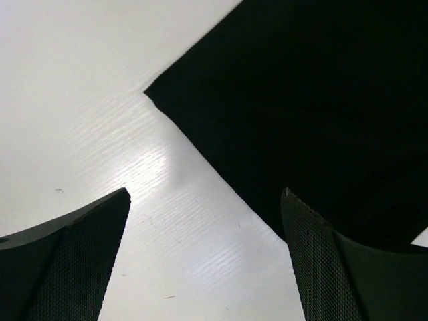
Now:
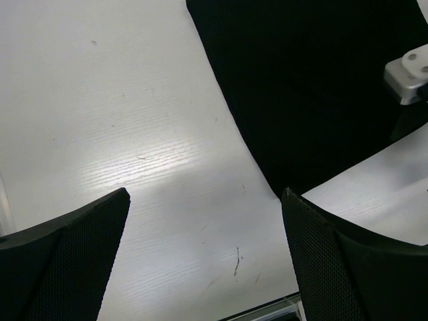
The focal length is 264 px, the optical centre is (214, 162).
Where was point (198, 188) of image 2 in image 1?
[245, 306]
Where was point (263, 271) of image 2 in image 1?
out of view
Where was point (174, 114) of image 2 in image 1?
[186, 238]
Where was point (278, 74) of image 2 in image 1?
[301, 138]
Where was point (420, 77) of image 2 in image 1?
out of view
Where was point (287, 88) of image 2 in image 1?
[318, 152]
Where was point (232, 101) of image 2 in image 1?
[251, 196]
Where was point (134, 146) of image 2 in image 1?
[156, 288]
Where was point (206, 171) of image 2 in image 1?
[247, 285]
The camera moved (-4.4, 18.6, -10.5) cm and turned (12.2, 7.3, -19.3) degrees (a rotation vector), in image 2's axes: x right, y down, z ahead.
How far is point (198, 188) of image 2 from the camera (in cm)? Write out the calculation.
Same point in image 1: (245, 306)
Lens distortion: small
Corrected for the turn = (245, 306) rotated by (-12.2, -7.3, 19.3) degrees = (146, 387)
Shift in y = 387 - 188 = 199 px
Pixels from centre = 387 - 162 = 225 px
Depth = (focal length * move down - pixels from centre * move ahead) / shift = (264 * 18.6 - 225 * (-10.5)) / 199 = (4910.4 - (-2362.5)) / 199 = 7272.9 / 199 = 36.5 cm
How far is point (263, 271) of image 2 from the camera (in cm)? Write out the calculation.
Same point in image 1: out of view, so can't triangulate
Estimated depth: about 37.2 cm
